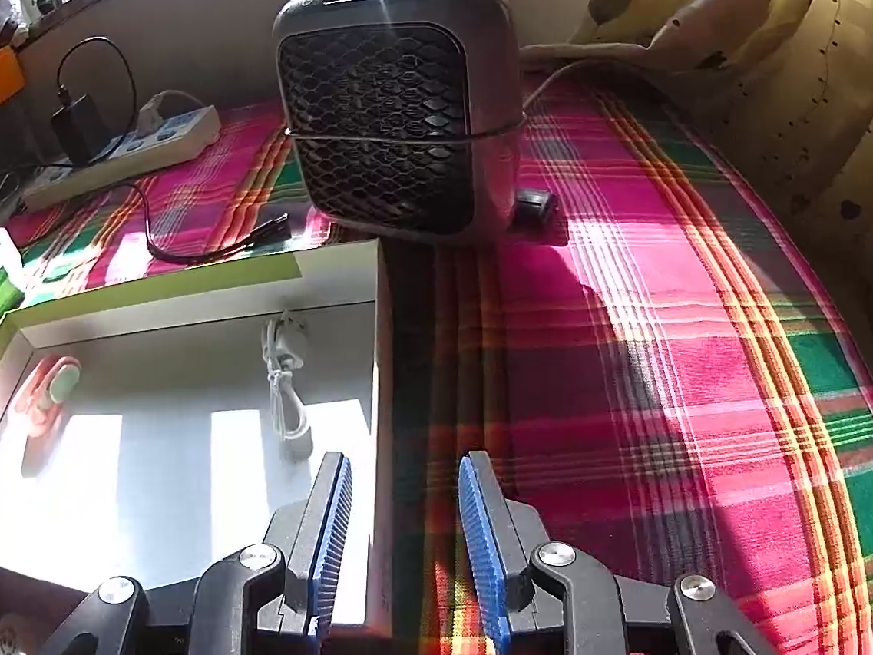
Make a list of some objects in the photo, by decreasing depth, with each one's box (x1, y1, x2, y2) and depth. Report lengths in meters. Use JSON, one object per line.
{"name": "black power adapter", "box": [51, 85, 112, 167], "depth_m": 0.365}
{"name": "white power strip", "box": [22, 106, 220, 210], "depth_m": 0.364}
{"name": "black cable", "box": [21, 181, 291, 266], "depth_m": 0.270}
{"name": "white coiled cable", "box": [262, 313, 312, 460], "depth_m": 0.208}
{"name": "pink plastic clip", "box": [12, 356, 82, 438], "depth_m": 0.195}

